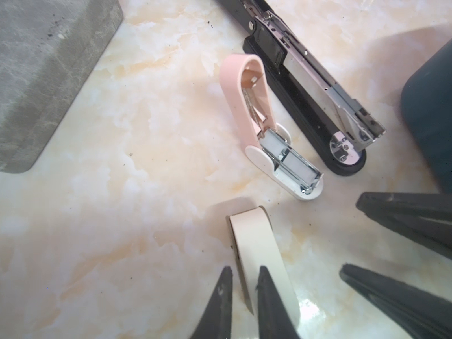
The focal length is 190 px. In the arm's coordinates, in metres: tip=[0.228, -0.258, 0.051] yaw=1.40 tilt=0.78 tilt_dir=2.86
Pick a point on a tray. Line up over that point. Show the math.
Tray: pixel (449, 117)
Where the gripper would land: (239, 275)
Offset right in the image ≈ 0.157 m
Offset up in the image ≈ 0.097 m
Image right, in the arm's axes = (cos(yaw), sin(yaw)) = (cos(1.40), sin(1.40)) = (0.170, 0.985)
Image up, in the arm's axes = (-sin(yaw), cos(yaw)) = (-0.985, 0.170)
Move = offset right × image right + offset up × image up = 0.157 × (0.170, 0.985) + 0.097 × (-0.985, 0.170) = (-0.069, 0.171) m
New position = tip + move = (0.228, -0.258) + (-0.069, 0.171) = (0.159, -0.087) m
Distance to move = √((-0.069)² + 0.171²) = 0.184 m
Lined up before moving (within 0.02 m)? 0.184 ≥ 0.02, so no
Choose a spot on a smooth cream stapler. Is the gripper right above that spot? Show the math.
Smooth cream stapler: pixel (254, 240)
Where the gripper would land: (239, 275)
Offset right in the image ≈ 0.008 m
Offset up in the image ≈ 0.017 m
Image right, in the arm's axes = (cos(yaw), sin(yaw)) = (cos(1.40), sin(1.40)) = (0.170, 0.985)
Image up, in the arm's axes = (-sin(yaw), cos(yaw)) = (-0.985, 0.170)
Move = offset right × image right + offset up × image up = 0.008 × (0.170, 0.985) + 0.017 × (-0.985, 0.170) = (-0.015, 0.011) m
New position = tip + move = (0.228, -0.258) + (-0.015, 0.011) = (0.213, -0.247) m
Distance to move = √((-0.015)² + 0.011²) = 0.019 m
Lined up (within 0.02 m)? 0.019 < 0.02, so yes
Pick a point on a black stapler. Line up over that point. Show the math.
Black stapler: pixel (310, 70)
Where the gripper would land: (239, 275)
Offset right in the image ≈ 0.057 m
Offset up in the image ≈ 0.137 m
Image right, in the arm's axes = (cos(yaw), sin(yaw)) = (cos(1.40), sin(1.40)) = (0.170, 0.985)
Image up, in the arm's axes = (-sin(yaw), cos(yaw)) = (-0.985, 0.170)
Move = offset right × image right + offset up × image up = 0.057 × (0.170, 0.985) + 0.137 × (-0.985, 0.170) = (-0.125, 0.079) m
New position = tip + move = (0.228, -0.258) + (-0.125, 0.079) = (0.103, -0.179) m
Distance to move = √((-0.125)² + 0.079²) = 0.148 m
Lined up before moving (within 0.02 m)? 0.148 ≥ 0.02, so no
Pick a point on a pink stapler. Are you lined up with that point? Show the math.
Pink stapler: pixel (243, 97)
Where the gripper would land: (239, 275)
Offset right in the image ≈ -0.002 m
Offset up in the image ≈ 0.086 m
Image right, in the arm's axes = (cos(yaw), sin(yaw)) = (cos(1.40), sin(1.40)) = (0.170, 0.985)
Image up, in the arm's axes = (-sin(yaw), cos(yaw)) = (-0.985, 0.170)
Move = offset right × image right + offset up × image up = -0.002 × (0.170, 0.985) + 0.086 × (-0.985, 0.170) = (-0.085, 0.013) m
New position = tip + move = (0.228, -0.258) + (-0.085, 0.013) = (0.143, -0.245) m
Distance to move = √((-0.085)² + 0.013²) = 0.086 m
Lined up (within 0.02 m)? 0.086 ≥ 0.02, so no
